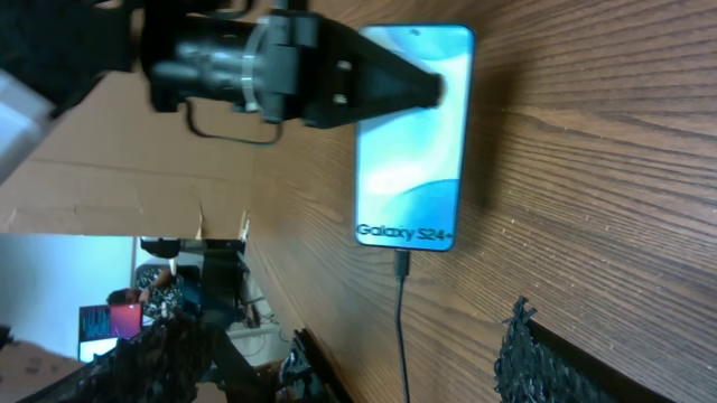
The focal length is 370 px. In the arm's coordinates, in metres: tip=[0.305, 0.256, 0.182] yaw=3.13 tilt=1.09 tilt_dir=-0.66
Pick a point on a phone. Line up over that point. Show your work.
Phone: pixel (409, 140)
Going straight down, the gripper lands at: (648, 291)
Gap right in the image ≈ -0.099 m
Gap up in the image ≈ 0.097 m
Image right, in the arm's axes = (cos(yaw), sin(yaw)) = (cos(3.13), sin(3.13)) = (-1.000, 0.012)
Image up, in the arm's axes = (-sin(yaw), cos(yaw)) = (-0.012, -1.000)
Move = gap right · image right + gap up · image up = -0.099 · (-1.000, 0.012) + 0.097 · (-0.012, -1.000) = (0.098, -0.098) m
Goal = tip + move = (0.305, 0.256) + (0.098, -0.098) = (0.403, 0.158) m
Length of the move = √(0.098² + (-0.098)²) = 0.139 m
Already lined up (within 0.02 m)? 0.139 ≥ 0.02, so no
